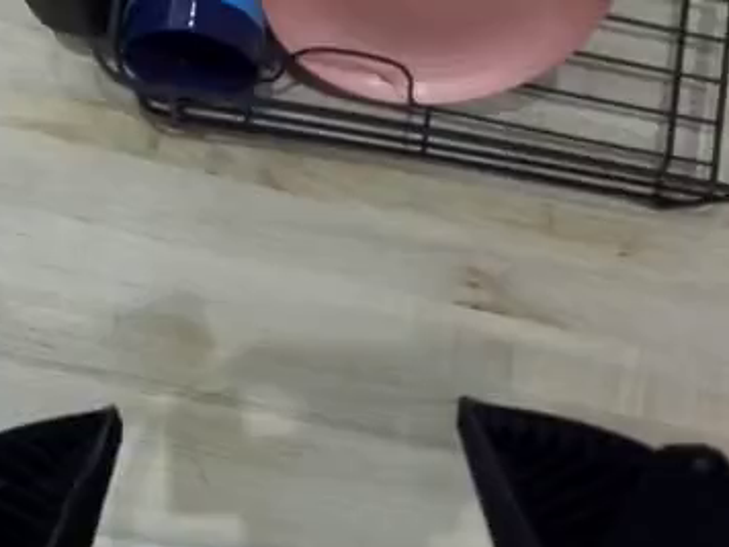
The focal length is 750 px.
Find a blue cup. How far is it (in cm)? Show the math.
Position in the image: (199, 62)
Endpoints: (121, 46), (265, 46)
Size in pixels = 265 - 121 = 144 px
Actual size ≈ 7.5 cm
Depth = focal length * actual size / size in pixels = 750 * 7.5 / 144 = 39.1 cm
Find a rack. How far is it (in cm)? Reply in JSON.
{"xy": [646, 125], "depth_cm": 48.0}
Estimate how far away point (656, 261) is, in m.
0.476
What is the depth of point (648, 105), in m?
0.480
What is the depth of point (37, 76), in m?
0.447
